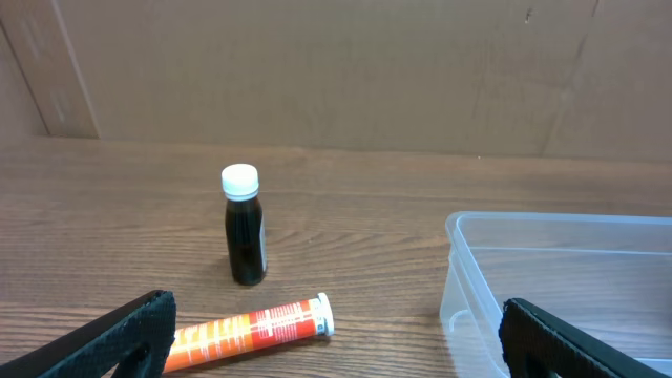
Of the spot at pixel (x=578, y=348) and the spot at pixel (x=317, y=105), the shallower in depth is the spot at pixel (x=578, y=348).
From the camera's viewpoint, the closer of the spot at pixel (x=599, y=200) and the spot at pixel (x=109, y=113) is the spot at pixel (x=599, y=200).
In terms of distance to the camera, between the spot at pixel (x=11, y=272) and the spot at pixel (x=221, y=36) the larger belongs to the spot at pixel (x=221, y=36).
